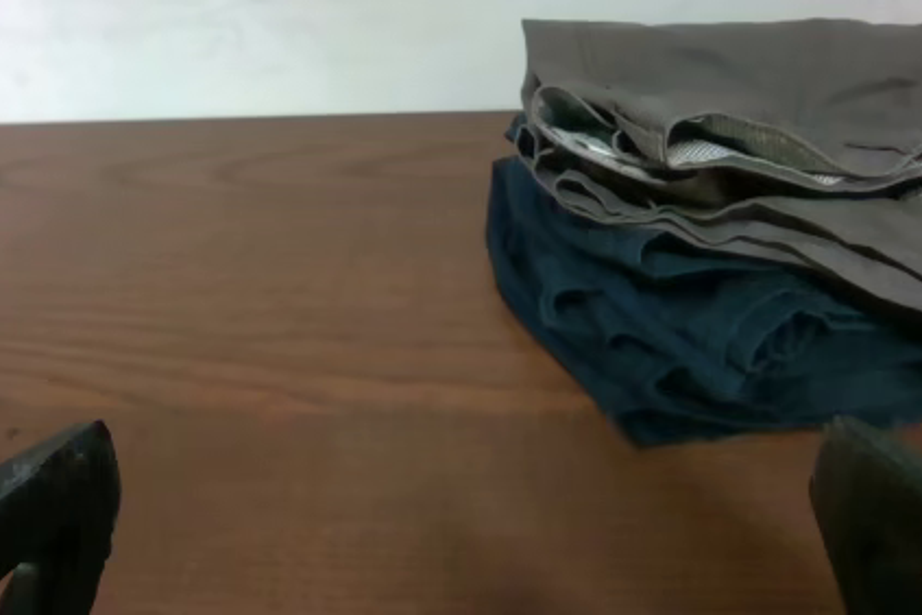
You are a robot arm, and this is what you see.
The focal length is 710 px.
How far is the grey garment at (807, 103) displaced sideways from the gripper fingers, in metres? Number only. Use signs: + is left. -0.194
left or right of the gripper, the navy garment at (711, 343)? right
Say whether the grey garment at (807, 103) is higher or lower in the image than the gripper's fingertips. higher
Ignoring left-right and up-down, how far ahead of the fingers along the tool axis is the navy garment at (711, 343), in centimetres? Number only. 17.5
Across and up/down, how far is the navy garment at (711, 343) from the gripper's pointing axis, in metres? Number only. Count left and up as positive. -0.104, -0.098
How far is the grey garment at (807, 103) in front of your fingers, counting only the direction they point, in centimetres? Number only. 31.9
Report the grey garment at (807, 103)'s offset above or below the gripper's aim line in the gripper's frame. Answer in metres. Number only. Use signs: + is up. -0.035
